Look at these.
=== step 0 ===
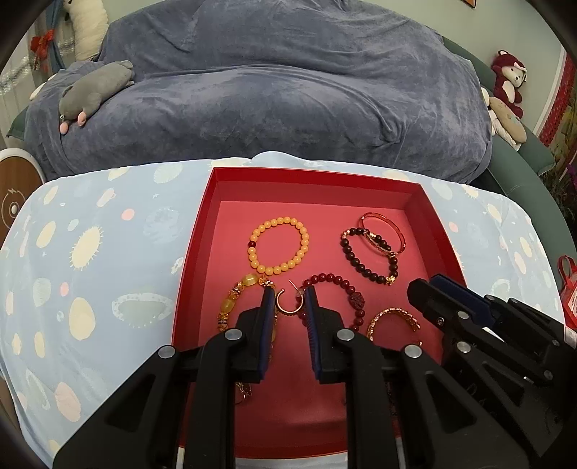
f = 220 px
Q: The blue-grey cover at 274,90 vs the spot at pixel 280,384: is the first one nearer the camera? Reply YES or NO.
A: NO.
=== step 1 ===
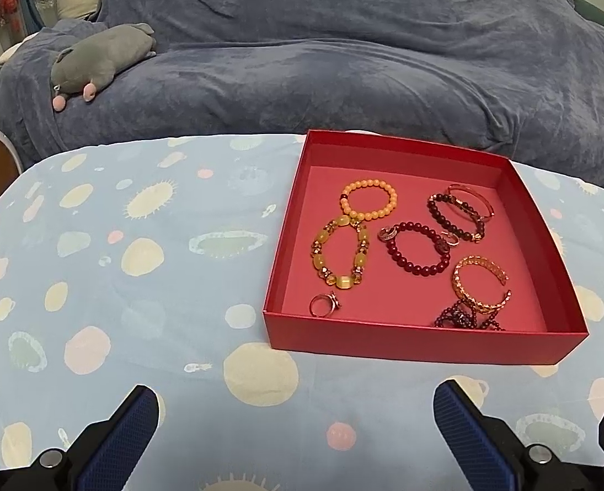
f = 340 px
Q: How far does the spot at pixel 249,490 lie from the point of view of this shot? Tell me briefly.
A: The depth is 16.7 centimeters.
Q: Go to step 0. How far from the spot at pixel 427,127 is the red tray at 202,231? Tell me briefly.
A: I get 86.4 centimeters.
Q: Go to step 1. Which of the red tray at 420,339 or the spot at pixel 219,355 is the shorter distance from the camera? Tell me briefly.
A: The closer one is the red tray at 420,339.
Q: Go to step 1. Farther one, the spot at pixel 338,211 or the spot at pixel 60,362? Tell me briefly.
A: Farther: the spot at pixel 338,211
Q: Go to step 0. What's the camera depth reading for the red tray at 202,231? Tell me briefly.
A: Around 18.4 centimeters.
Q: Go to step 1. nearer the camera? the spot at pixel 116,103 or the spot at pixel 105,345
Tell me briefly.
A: The spot at pixel 105,345 is closer.
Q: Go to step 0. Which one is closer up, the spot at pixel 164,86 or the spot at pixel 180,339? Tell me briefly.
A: the spot at pixel 180,339
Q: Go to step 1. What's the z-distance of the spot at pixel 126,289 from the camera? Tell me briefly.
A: Looks like 27.6 centimeters.
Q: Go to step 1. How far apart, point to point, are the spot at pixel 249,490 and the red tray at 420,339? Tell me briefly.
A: Just about 14.4 centimeters.
